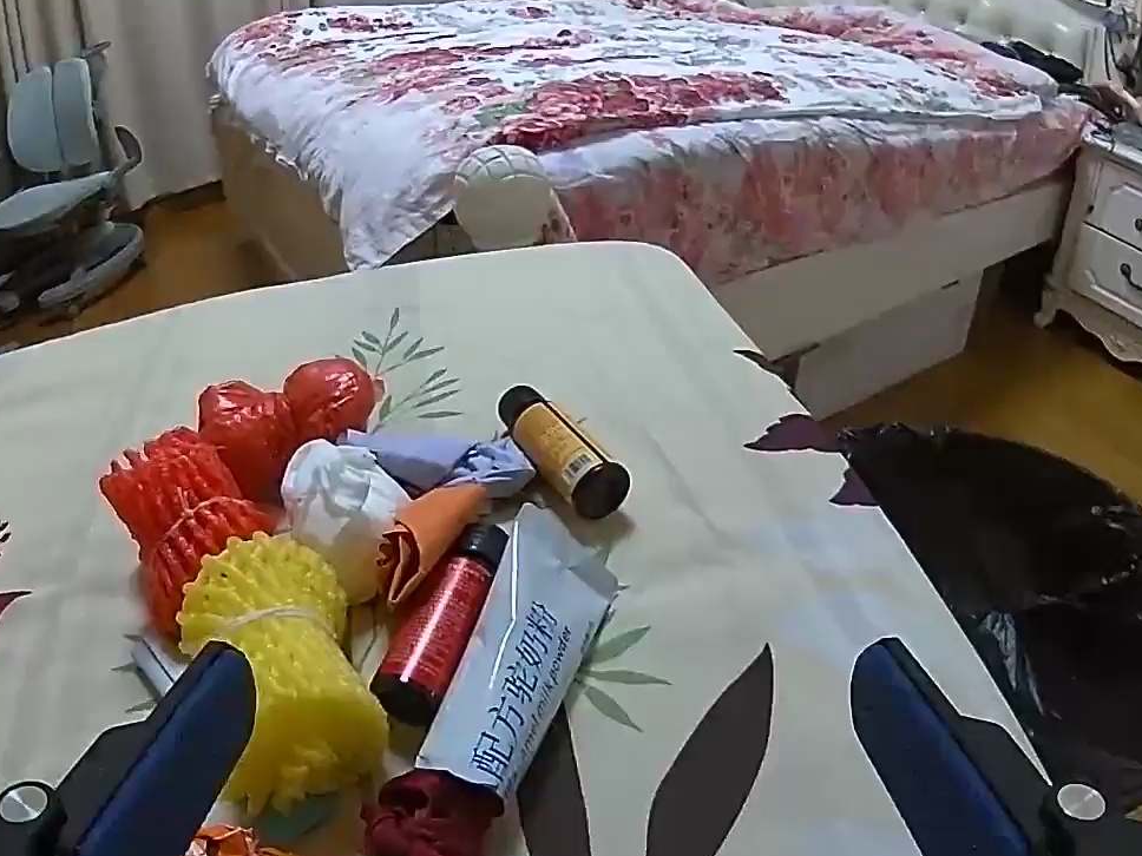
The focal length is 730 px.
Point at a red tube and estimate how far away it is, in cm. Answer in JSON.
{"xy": [435, 630], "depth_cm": 20.4}
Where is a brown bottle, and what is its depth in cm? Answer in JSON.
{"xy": [565, 453], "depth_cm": 26.5}
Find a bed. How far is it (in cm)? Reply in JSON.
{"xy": [612, 123], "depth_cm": 75.0}
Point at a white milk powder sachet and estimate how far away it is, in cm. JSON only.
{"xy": [524, 665], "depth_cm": 19.0}
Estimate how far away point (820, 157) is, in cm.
88.1
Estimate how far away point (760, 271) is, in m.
0.939
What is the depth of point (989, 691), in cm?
20.7
